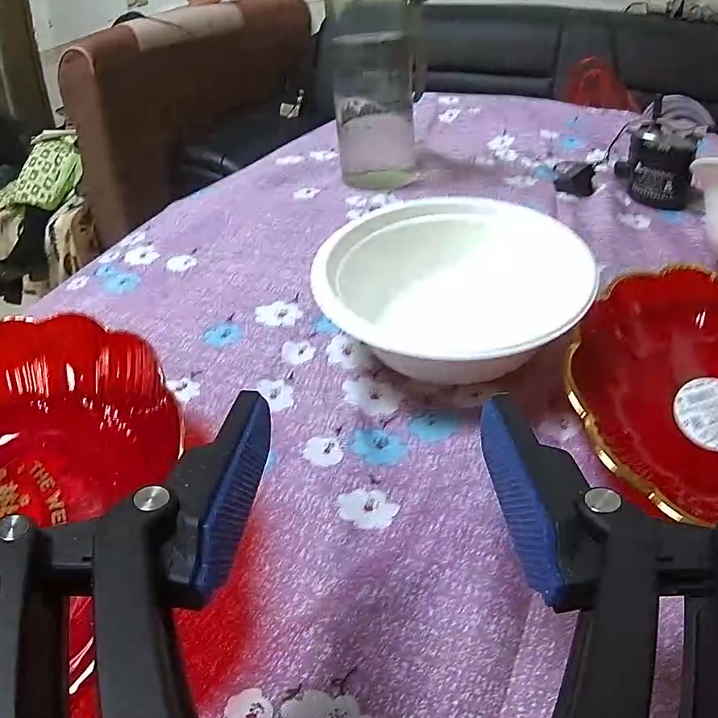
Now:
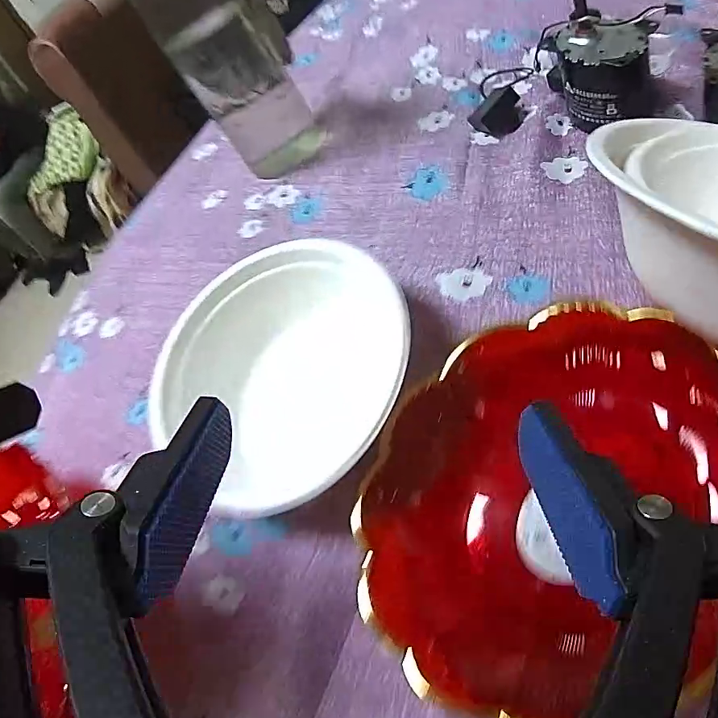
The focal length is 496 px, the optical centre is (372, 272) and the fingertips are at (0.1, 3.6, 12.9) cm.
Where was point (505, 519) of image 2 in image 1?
[661, 401]
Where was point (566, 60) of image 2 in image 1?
[641, 146]
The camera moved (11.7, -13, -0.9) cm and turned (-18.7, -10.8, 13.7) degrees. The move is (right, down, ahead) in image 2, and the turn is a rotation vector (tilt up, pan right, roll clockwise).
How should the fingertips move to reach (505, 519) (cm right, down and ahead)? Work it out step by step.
In image 1: (661, 401)
Lens distortion: large, but it has little effect on this depth
Corrected for the turn = (661, 401) rotated by (18.7, 10.8, -13.7) degrees = (806, 150)
Shift in y = 150 - 519 = -369 px
Pixels from centre = 150 - 272 = -122 px
Depth = (focal length * move down - pixels from centre * move ahead) / shift = (496 * (-13) - (-122) * (-0.9)) / (-369) = (-6448 - 109.8) / (-369) = -6557.8 / (-369) = 17.8 cm
Right of the camera: about 5.4 cm
Down from the camera: about 10.0 cm
From the fingertips = (right, down, depth) - fingertips = (5.4, 10.0, 17.8) - (0.1, 3.6, 12.9) = (5.3, 6.4, 4.9) cm
Between the fingers? no
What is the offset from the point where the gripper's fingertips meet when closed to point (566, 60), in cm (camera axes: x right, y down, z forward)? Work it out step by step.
In image 1: (641, 146)
Lens distortion: too large to triangulate
Estimated depth: about 25.1 cm
Right of the camera: about 11.1 cm
Down from the camera: about -12.2 cm
From the fingertips = (right, down, depth) - fingertips = (11.1, -12.2, 25.1) - (0.1, 3.6, 12.9) = (11.0, -15.8, 12.2) cm
Between the fingers? no
